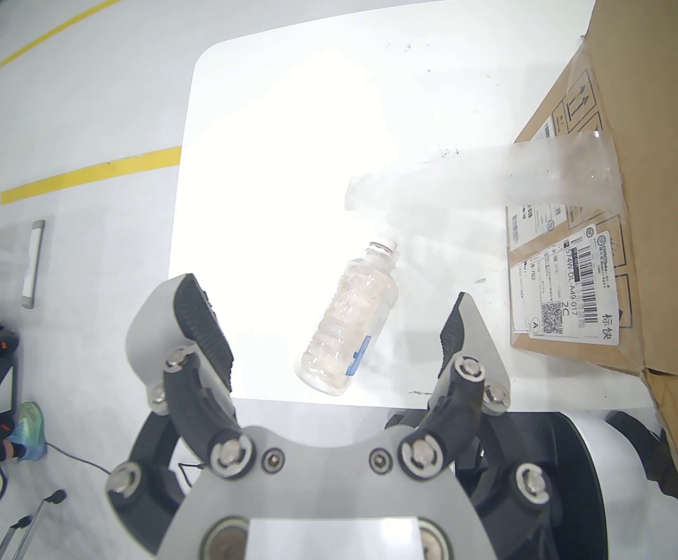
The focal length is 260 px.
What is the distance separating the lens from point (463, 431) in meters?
0.07

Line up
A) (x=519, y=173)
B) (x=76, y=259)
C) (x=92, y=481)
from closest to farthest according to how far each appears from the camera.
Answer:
(x=519, y=173), (x=92, y=481), (x=76, y=259)

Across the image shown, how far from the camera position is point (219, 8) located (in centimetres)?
125.3

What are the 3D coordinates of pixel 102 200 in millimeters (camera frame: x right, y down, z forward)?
(-1126, -403, 1197)

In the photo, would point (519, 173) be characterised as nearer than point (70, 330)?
Yes

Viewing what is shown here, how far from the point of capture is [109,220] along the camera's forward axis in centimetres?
117.1

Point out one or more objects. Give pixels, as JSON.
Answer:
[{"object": "clear plastic bottle", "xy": [349, 330]}, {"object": "clear plastic strip", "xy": [478, 169]}]

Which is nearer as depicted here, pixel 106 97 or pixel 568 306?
pixel 568 306

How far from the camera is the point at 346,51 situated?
376 millimetres

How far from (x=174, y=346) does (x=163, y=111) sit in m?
1.62

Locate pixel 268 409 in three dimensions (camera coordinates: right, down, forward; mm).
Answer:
(-212, 443, 876)

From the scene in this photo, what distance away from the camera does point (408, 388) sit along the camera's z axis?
29.8 cm

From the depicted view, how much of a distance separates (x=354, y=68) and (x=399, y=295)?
1.135 feet

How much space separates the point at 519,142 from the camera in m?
0.29

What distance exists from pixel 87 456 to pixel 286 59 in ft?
5.39

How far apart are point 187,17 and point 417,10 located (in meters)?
1.69

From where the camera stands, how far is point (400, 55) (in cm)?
35.8

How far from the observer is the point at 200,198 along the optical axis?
1.268ft
